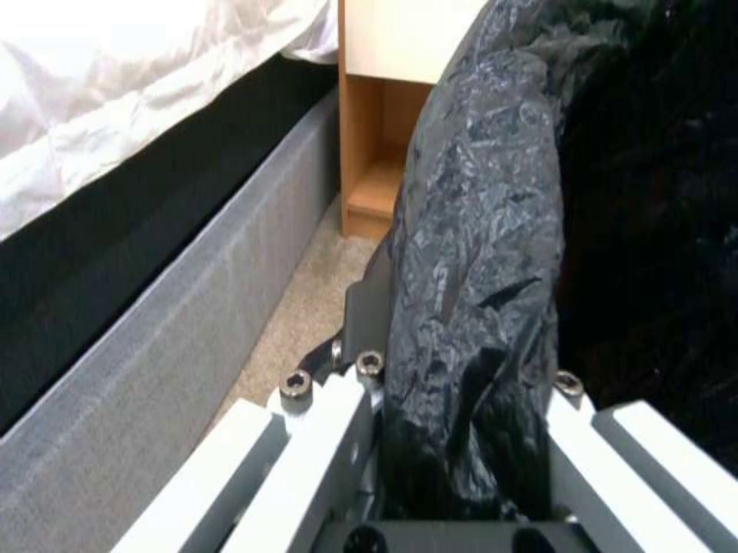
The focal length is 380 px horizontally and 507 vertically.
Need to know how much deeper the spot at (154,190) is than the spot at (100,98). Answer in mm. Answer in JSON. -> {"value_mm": 133}
